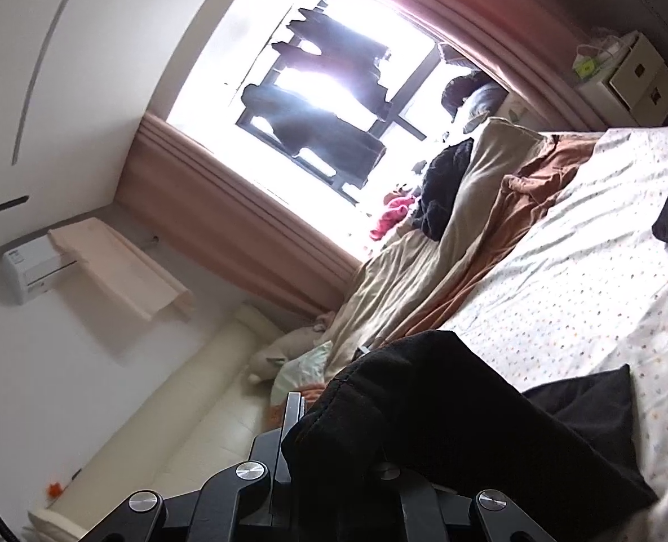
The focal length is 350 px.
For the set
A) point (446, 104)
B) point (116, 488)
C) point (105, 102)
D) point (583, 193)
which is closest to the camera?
point (583, 193)

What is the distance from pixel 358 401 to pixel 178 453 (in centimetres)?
144.8

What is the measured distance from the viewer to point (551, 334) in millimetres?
482

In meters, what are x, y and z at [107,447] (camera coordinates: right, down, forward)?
(-0.910, 0.681, 1.032)

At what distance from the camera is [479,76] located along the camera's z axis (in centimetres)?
156.2

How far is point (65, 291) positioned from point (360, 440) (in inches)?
81.26

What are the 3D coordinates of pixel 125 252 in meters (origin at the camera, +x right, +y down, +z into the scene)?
(-1.208, -0.140, 1.764)

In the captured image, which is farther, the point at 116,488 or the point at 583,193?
the point at 116,488

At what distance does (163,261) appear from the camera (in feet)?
6.84

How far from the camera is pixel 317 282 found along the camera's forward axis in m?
1.98

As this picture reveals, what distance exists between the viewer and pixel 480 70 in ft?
4.95

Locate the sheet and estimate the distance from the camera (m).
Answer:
(591, 265), 0.485 m

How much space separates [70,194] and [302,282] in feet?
5.01

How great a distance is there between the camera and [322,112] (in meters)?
2.08

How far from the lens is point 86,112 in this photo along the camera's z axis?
4.345 feet

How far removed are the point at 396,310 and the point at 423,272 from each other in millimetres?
178

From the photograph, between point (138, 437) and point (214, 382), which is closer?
point (138, 437)

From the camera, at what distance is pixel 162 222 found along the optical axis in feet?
6.76
